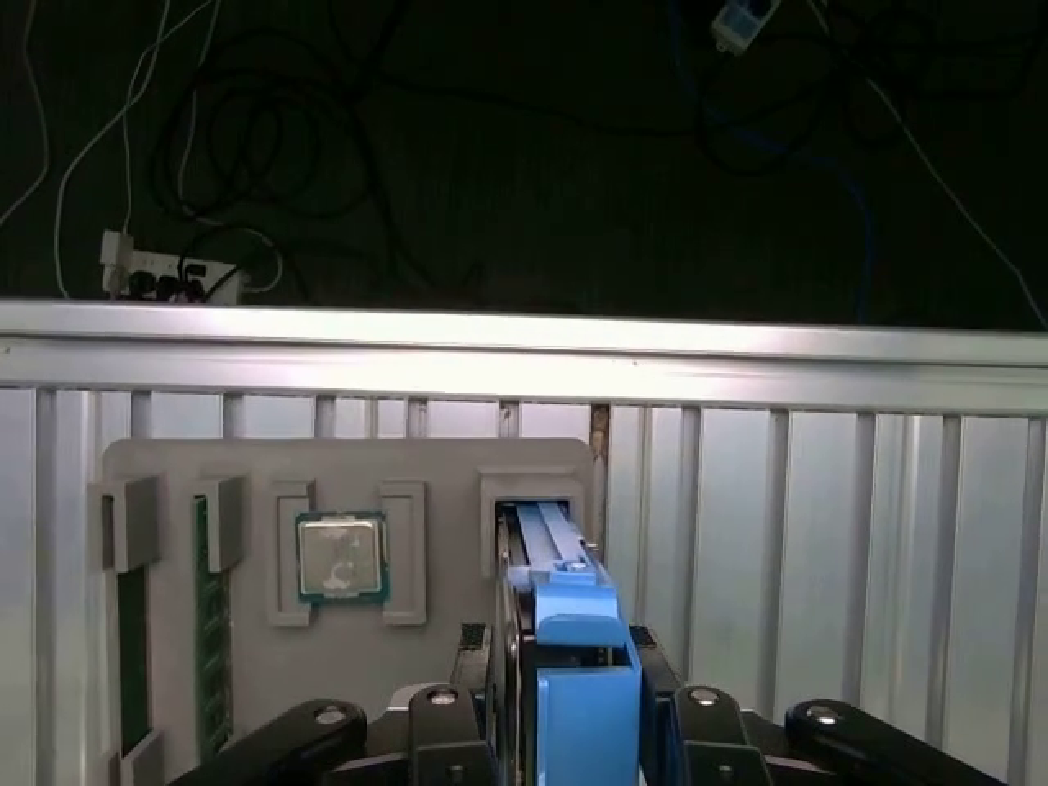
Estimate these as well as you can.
<question>Relative to the processor chip near [341, 555], is the camera's pointing error a leftward one?</question>
<answer>No</answer>
<question>A robot computes the horizontal offset from the processor chip near [341, 555] to the disk in image pixels, with x increasing rightward. Is that offset negative or positive?</question>
<answer>Positive</answer>
